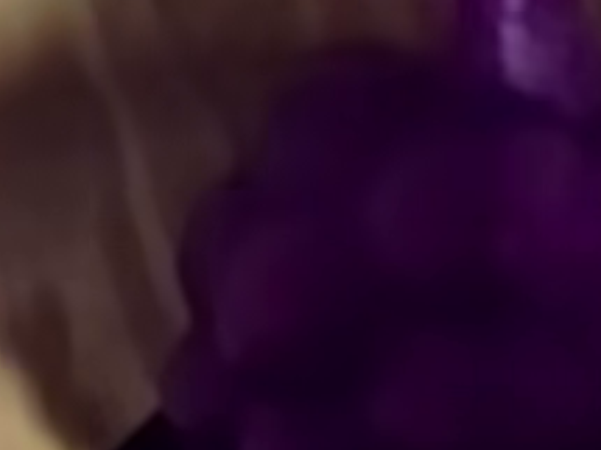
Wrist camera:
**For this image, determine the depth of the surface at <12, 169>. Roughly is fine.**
Maybe 146 mm.

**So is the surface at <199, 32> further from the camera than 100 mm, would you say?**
yes

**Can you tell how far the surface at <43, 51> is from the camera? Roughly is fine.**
Close to 136 mm.

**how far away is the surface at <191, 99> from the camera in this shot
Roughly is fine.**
The camera is 135 mm from the surface at <191, 99>.

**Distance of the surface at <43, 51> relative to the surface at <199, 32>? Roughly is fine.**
About 22 mm apart.

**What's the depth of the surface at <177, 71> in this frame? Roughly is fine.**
The depth is 134 mm.

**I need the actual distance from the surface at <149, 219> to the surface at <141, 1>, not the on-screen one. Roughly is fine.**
Roughly 30 mm.

